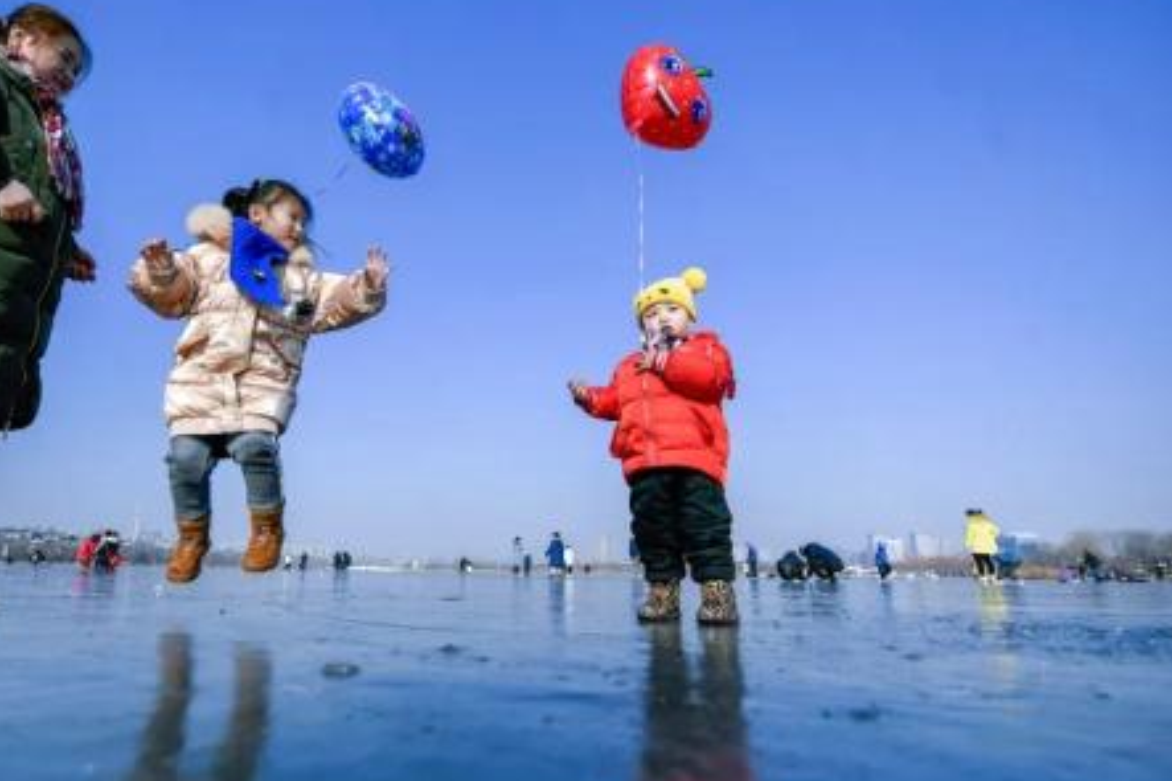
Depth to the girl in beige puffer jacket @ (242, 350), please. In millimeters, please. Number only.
2655
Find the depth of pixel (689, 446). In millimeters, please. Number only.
2676
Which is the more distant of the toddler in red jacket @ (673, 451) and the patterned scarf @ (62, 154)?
toddler in red jacket
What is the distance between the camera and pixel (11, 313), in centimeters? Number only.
212.6
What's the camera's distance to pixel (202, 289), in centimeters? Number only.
275.0
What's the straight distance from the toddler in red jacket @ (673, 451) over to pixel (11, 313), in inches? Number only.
67.5
